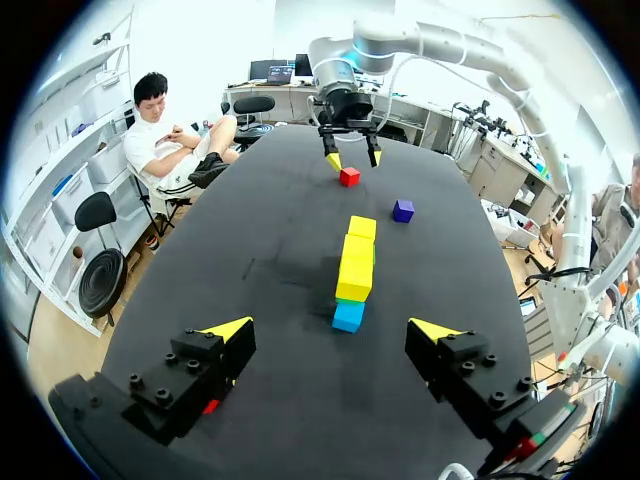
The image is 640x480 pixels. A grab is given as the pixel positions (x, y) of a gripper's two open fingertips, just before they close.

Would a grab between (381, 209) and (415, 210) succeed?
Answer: Yes

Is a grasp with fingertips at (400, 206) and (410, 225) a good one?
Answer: Yes

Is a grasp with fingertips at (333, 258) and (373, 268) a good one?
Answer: Yes

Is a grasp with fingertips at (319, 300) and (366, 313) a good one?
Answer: No

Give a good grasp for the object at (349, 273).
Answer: [[330, 259], [376, 269]]

